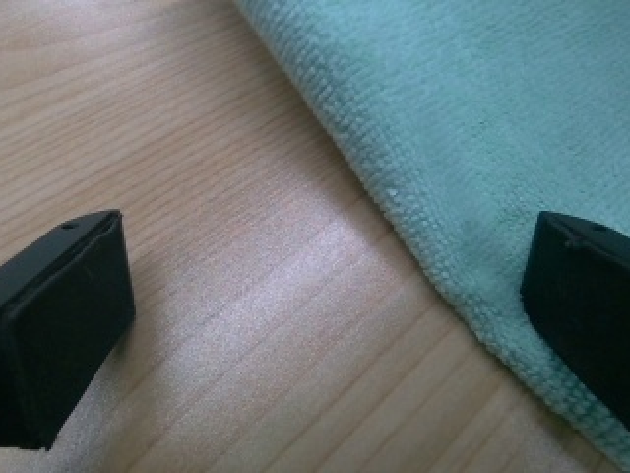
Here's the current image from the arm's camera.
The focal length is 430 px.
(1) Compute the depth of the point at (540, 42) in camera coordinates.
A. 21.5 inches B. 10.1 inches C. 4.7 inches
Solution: C
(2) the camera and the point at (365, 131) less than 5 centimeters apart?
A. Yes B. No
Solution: B
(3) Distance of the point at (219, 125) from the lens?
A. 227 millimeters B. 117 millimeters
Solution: B
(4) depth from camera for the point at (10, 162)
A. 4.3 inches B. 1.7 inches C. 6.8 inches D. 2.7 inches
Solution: A
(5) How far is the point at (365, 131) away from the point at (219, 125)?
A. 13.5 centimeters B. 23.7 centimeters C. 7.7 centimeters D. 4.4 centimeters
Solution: D
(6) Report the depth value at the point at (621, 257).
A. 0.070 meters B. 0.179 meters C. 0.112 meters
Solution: A
